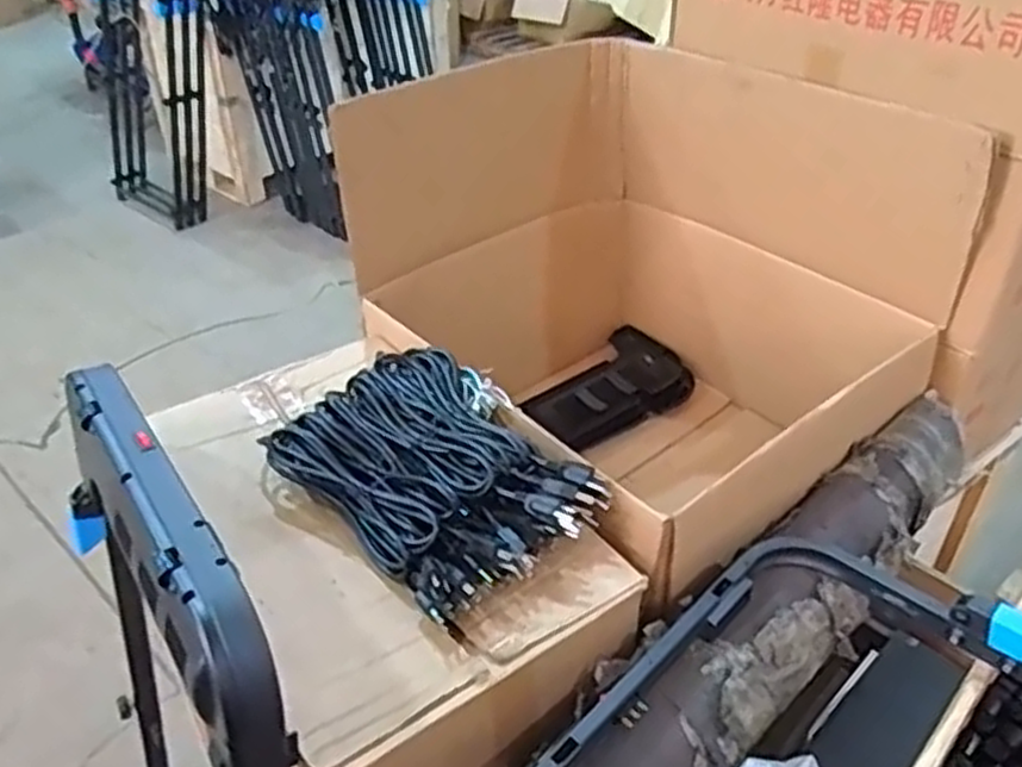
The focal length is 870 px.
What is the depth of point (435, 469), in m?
0.899
